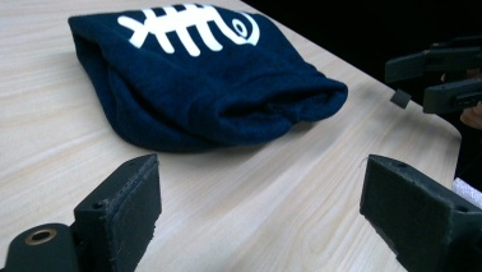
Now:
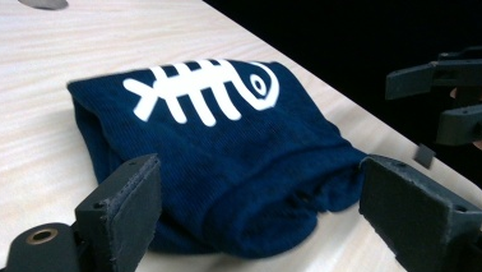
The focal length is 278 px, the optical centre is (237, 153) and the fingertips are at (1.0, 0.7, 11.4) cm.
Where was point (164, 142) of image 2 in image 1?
[154, 60]
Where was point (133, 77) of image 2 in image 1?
[126, 15]
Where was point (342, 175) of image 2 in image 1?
[315, 97]
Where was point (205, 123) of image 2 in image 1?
[191, 53]
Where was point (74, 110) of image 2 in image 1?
[75, 45]
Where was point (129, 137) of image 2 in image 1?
[124, 54]
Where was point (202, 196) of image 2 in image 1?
[187, 95]
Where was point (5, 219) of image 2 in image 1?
[23, 125]
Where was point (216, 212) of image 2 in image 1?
[199, 103]
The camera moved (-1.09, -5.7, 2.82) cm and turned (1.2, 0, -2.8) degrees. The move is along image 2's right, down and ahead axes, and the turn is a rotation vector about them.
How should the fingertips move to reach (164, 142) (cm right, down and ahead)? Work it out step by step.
In image 1: (154, 60)
Lens distortion: small
With the camera's turn undone = (154, 60) rotated by (-1.2, 0, 2.8) degrees = (159, 63)
Parallax in y = 63 - 142 = -79 px
Pixels from centre = 63 - 153 = -90 px
Depth = (focal length × move down - pixels from centre × move ahead) / parallax = (278 × (-5.7) - (-90) × 2.82) / (-79) = (-1584.6 - (-253.8)) / (-79) = -1330.8 / (-79) = 16.8 cm
Right of the camera = (x - centre x) × depth / focal length = (164 - 237) × 16.8 / 278 = -4.4 cm
Down from the camera = (y - centre y) × depth / focal length = (142 - 153) × 16.8 / 278 = -0.7 cm
Offset = (right, down, depth) - fingertips = (-4.4, -0.7, 16.8) - (1.0, 0.7, 11.4) = (-5.4, -1.4, 5.4) cm
Between the fingers? no
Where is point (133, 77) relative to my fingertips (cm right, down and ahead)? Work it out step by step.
In image 1: (126, 15)
Lens distortion: small
With the camera's turn undone = (126, 15) rotated by (-1.2, 0, 2.8) degrees = (134, 17)
Parallax in y = 17 - 77 = -60 px
Pixels from centre = 17 - 153 = -136 px
Depth = (focal length × move down - pixels from centre × move ahead) / parallax = (278 × (-5.7) - (-136) × 2.82) / (-60) = (-1584.6 - (-383.52)) / (-60) = -1201.08 / (-60) = 20.0 cm
Right of the camera = (x - centre x) × depth / focal length = (133 - 237) × 20.0 / 278 = -7.5 cm
Down from the camera = (y - centre y) × depth / focal length = (77 - 153) × 20.0 / 278 = -5.5 cm
Offset = (right, down, depth) - fingertips = (-7.5, -5.5, 20.0) - (1.0, 0.7, 11.4) = (-8.5, -6.2, 8.6) cm
Between the fingers? no
